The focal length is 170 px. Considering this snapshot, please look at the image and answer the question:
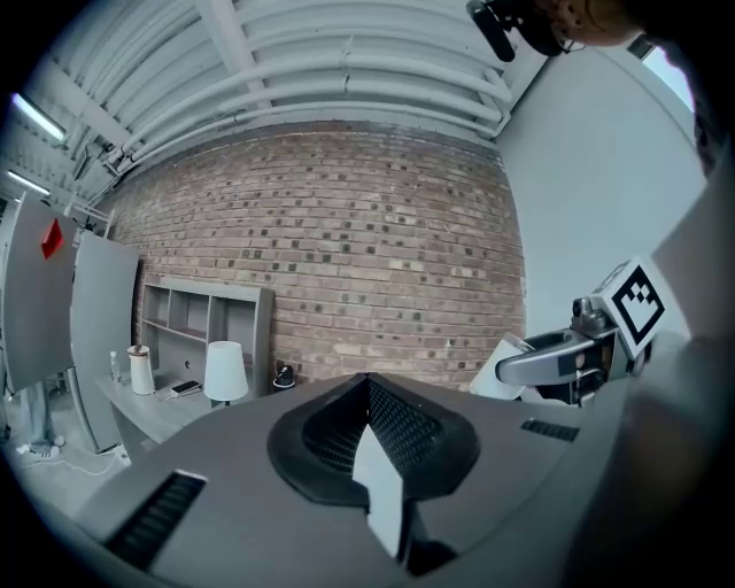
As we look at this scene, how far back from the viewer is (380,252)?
798 millimetres

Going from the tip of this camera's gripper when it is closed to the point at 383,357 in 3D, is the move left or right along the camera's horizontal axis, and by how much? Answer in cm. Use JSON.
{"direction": "right", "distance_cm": 7.1}

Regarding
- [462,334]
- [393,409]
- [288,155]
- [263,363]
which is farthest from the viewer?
[288,155]

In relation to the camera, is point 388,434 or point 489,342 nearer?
point 388,434

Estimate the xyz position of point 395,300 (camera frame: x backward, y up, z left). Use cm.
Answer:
(-77.8, -3.5, -13.7)

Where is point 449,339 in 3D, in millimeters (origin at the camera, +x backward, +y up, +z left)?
(-768, -224, -403)

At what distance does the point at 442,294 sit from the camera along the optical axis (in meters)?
0.788

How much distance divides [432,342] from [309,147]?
4.291 ft

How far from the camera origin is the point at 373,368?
74.6 cm

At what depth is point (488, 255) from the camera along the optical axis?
0.820m

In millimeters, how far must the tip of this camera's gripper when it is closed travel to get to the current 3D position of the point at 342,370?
707

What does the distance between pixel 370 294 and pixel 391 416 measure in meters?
0.705

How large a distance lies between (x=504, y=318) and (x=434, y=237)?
58.6 centimetres

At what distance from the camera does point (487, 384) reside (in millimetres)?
157

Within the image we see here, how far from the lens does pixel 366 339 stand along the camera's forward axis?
757mm

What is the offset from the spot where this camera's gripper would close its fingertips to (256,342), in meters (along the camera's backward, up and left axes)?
(-0.507, -0.148, 0.444)

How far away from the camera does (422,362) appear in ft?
2.473

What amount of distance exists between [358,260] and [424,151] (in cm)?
84.8

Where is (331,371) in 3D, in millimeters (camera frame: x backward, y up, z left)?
(-739, -358, 154)

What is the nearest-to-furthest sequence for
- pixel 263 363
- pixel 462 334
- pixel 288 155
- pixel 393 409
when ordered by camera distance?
pixel 393 409
pixel 263 363
pixel 462 334
pixel 288 155

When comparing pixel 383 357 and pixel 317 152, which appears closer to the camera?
pixel 383 357

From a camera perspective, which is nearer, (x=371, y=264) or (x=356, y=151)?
(x=371, y=264)

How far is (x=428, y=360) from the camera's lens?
2.479 ft

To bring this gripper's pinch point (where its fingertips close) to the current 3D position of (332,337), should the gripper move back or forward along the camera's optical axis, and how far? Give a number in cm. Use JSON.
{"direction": "forward", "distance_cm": 64.4}

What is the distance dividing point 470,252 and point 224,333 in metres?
1.310

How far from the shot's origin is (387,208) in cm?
82.3

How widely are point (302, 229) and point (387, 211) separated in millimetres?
430
